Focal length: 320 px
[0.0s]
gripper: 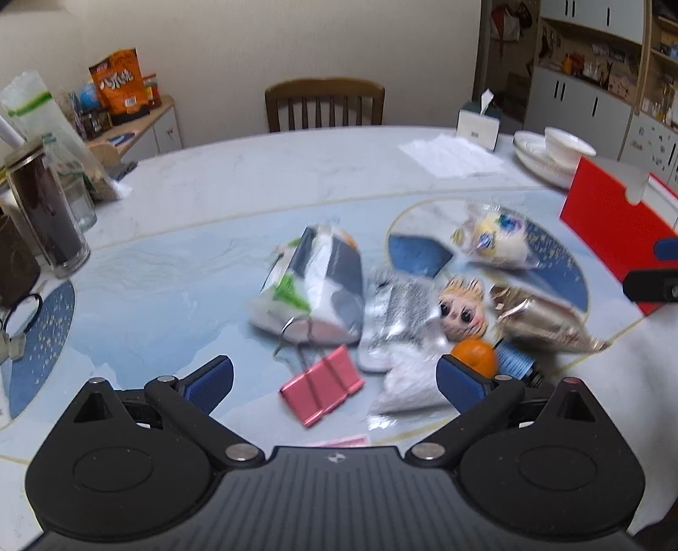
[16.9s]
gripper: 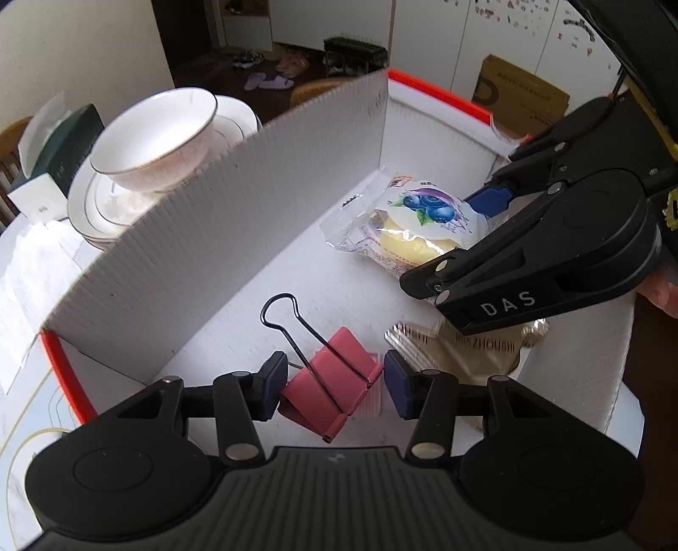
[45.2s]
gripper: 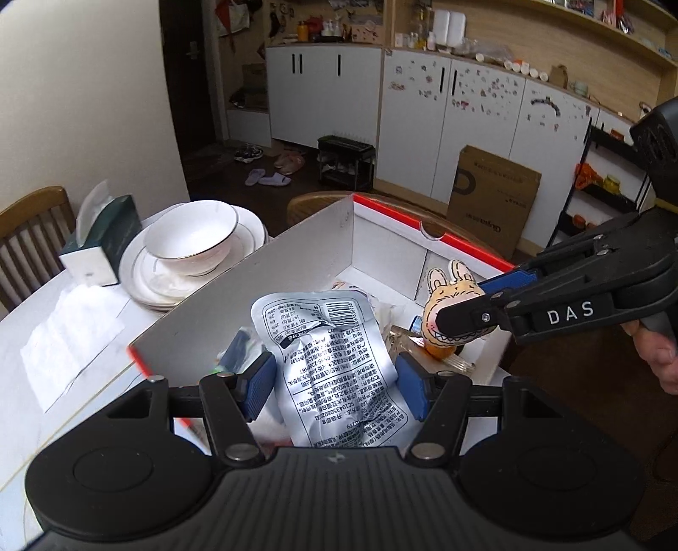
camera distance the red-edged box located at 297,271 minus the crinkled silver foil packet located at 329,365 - 193 mm
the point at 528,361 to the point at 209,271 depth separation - 813 mm
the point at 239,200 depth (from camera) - 2035 mm
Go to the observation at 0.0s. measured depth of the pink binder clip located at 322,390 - 200 mm
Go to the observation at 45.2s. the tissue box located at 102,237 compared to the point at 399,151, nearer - the tissue box located at 102,237
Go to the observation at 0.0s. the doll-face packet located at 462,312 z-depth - 233 mm
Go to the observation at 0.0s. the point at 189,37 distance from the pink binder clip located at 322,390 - 1264 mm
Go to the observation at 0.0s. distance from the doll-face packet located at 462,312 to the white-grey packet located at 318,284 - 113 mm
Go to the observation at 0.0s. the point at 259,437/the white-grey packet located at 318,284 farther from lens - the white-grey packet located at 318,284
